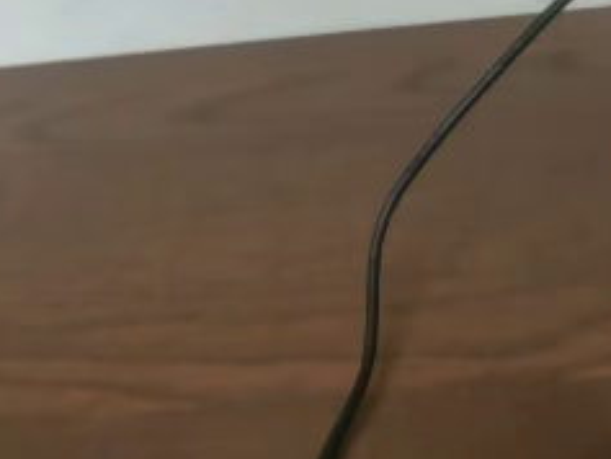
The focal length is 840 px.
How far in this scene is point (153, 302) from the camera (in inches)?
15.07

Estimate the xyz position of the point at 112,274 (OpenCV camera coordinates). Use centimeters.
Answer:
(-9.0, 2.1, 40.5)

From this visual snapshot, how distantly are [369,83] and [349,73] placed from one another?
0.022 meters

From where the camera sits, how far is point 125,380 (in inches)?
13.55

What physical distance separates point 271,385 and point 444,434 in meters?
0.072

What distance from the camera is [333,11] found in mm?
594

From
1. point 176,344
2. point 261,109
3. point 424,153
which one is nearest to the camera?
point 176,344

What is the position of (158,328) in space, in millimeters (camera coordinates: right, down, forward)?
(-62, 43, 367)

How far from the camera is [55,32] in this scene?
61.9 cm

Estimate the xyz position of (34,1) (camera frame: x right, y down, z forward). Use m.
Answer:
(-0.188, -0.160, 0.606)

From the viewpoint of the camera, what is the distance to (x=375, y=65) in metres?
0.551

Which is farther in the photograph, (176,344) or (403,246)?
(403,246)

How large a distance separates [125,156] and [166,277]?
0.129 meters

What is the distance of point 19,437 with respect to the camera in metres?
0.328

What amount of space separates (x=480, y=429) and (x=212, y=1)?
403mm

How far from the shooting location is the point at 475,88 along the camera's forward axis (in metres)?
0.484

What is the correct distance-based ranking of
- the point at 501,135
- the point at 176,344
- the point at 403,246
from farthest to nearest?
the point at 501,135
the point at 403,246
the point at 176,344

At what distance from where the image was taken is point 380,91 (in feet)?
1.698

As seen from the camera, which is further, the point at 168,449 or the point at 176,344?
the point at 176,344

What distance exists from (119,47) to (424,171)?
0.289 m

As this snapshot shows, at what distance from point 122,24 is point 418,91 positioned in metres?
0.232

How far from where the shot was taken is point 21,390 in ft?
1.144

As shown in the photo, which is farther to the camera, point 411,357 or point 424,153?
point 424,153
